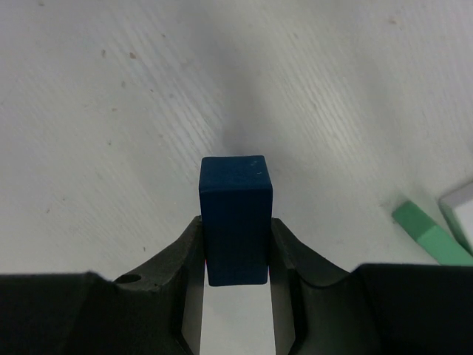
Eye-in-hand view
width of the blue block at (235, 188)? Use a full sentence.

To fit around the blue block at (235, 188), the fingers should spread 2.9 centimeters.

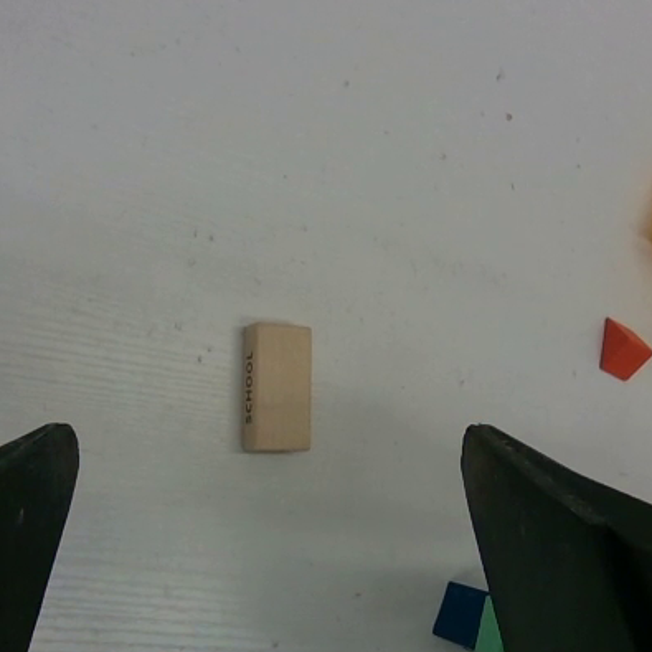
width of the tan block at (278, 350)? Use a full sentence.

To fit around the tan block at (278, 350), the fingers should spread 3.2 centimeters.

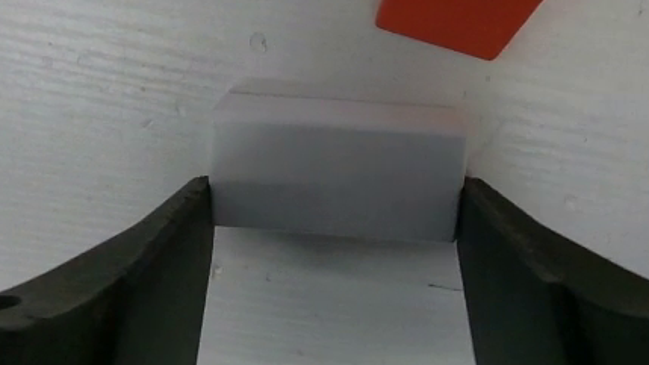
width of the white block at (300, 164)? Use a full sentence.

To fit around the white block at (300, 164), the fingers should spread 3.1 centimeters.

